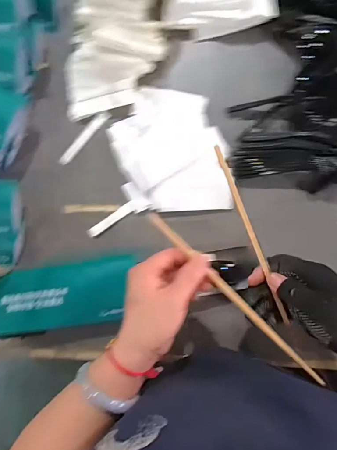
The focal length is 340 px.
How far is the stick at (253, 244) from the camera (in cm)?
35.6
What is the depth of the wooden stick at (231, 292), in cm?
35.0
